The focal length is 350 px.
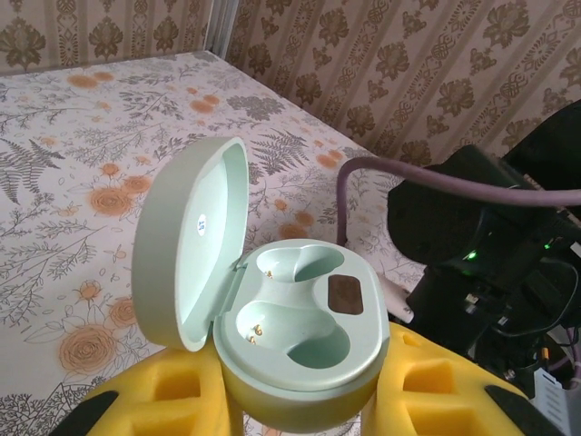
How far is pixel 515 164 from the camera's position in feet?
0.770

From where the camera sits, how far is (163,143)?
504 mm

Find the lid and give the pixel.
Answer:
(186, 246)

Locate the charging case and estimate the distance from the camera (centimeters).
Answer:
[300, 341], 8.0 centimeters

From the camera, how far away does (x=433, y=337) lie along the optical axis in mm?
253

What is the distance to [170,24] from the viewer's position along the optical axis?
721 mm

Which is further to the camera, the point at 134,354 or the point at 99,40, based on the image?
the point at 99,40

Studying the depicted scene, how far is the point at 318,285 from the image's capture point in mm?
88

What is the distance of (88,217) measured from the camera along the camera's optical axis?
36.9 cm

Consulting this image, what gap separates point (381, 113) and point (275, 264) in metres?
0.710

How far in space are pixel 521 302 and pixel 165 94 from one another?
0.615 metres

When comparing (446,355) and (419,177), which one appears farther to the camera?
(419,177)

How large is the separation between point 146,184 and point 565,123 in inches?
16.16

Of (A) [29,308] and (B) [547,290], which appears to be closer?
(A) [29,308]

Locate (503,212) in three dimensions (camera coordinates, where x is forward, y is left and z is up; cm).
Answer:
(19.2, -11.5, 0.4)

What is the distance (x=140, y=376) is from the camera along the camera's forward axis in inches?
2.62

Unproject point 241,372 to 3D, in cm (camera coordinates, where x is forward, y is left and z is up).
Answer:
(6.8, 1.0, -3.0)

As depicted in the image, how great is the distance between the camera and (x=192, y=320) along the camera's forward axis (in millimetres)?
77
